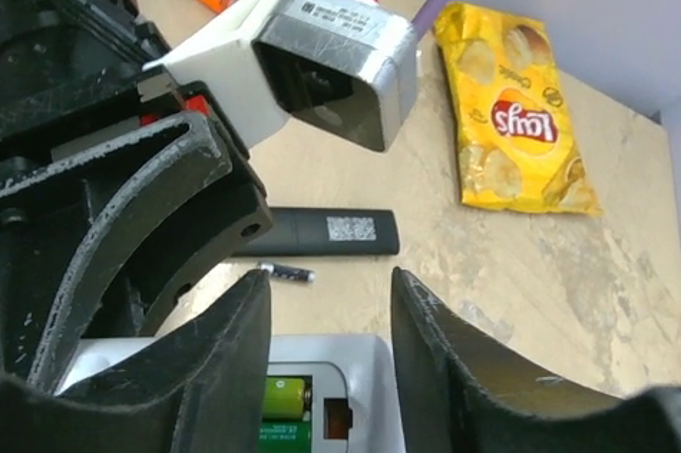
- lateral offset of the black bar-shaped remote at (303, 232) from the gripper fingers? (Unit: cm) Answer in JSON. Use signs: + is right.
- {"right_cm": -2.3}
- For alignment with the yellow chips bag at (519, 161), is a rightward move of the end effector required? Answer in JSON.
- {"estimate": true}
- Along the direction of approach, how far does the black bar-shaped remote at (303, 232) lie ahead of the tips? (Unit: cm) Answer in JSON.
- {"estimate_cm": 18.2}
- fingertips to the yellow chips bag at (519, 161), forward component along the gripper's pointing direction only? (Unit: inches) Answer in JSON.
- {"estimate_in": 12.0}
